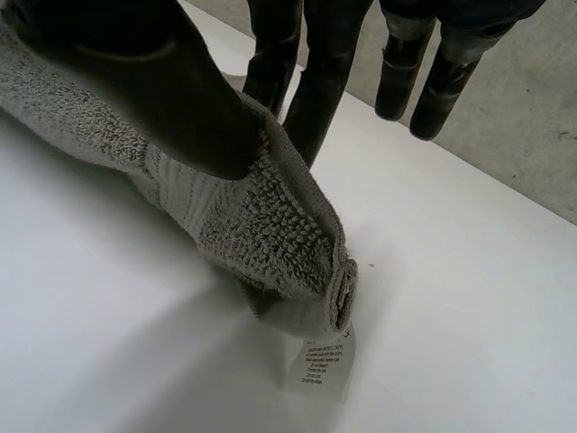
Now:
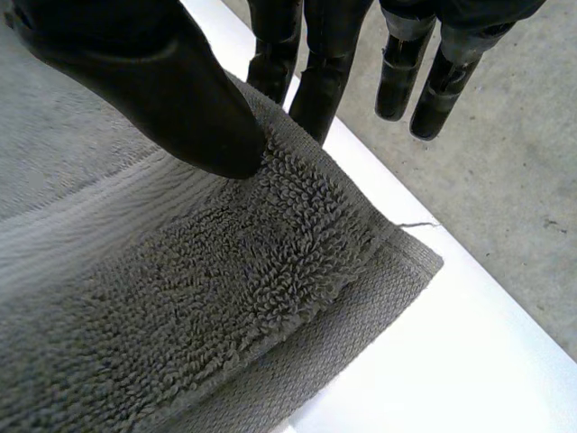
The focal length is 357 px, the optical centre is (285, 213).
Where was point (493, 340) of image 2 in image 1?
[541, 243]
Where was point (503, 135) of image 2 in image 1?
[503, 70]
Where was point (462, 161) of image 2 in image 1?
[472, 102]
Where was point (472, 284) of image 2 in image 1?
[509, 204]
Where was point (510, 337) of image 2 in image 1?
[554, 238]
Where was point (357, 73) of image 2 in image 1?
[356, 49]
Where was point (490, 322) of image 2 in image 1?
[534, 230]
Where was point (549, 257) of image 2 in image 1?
[569, 164]
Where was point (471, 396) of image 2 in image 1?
[539, 287]
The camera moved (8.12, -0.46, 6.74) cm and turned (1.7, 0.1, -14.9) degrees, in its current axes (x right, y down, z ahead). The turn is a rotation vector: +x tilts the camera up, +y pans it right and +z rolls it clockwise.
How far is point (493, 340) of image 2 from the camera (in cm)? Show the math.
Match in image 1: (541, 243)
Lens distortion: small
Without the rotation = (541, 243) rotated by (-1.7, -0.1, 14.9) degrees = (524, 319)
Shift in x = 524 − 493 = 31 px
Pixels from centre = 524 − 285 = 239 px
Depth = (focal length × move right − pixels from centre × move ahead) ÷ shift = (357 × 8.12 − 239 × 6.74) ÷ 31 = (2898.84 − 1610.86) ÷ 31 = 1287.98 ÷ 31 = 41.5 cm
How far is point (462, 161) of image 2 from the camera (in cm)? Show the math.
Match in image 1: (472, 102)
Lens distortion: small
Without the rotation = (472, 102) rotated by (-1.7, -0.1, 14.9) degrees = (491, 165)
Shift in x = 491 − 462 = 29 px
Pixels from centre = 491 − 285 = 206 px
Depth = (focal length × move right − pixels from centre × move ahead) ÷ shift = (357 × 8.12 − 206 × 6.74) ÷ 29 = (2898.84 − 1388.44) ÷ 29 = 1510.4 ÷ 29 = 52.1 cm
